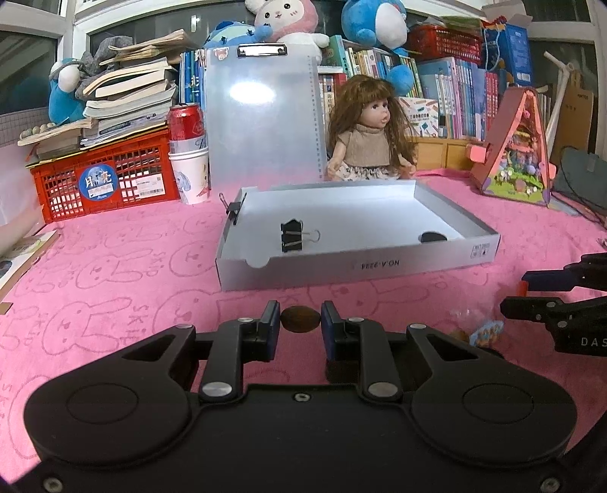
Operator: depth of point (412, 236)
Use millimeters. Answer in JSON.
Robot: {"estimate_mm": 339}
Operator: Where along the depth axis is point (225, 117), counting from the camera? Use millimeters. Answer in JSON.
Robot: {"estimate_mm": 490}
Operator: Give me the direct distance from point (412, 236) to point (275, 234). Use millimeters. Answer in JSON.
Robot: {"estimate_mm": 172}
Operator: Can you measure point (235, 303) to point (95, 60)? Use millimeters. Answer in JSON.
Robot: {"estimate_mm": 641}
Operator: At what distance from the camera does point (86, 399) appear? Use millimeters. Answer in JSON.
Robot: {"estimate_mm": 44}
Operator: How far does point (235, 303) lie from the point of view of this shot? Use millimeters. Answer in JSON.
Robot: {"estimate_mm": 239}
Operator: Distance of point (116, 38) from the lens? Use millimeters. Answer in JSON.
Robot: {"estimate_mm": 440}
Operator: Is the gap between the camera and point (275, 234) smaller than 200 millimetres? Answer in JSON.
Robot: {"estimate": false}
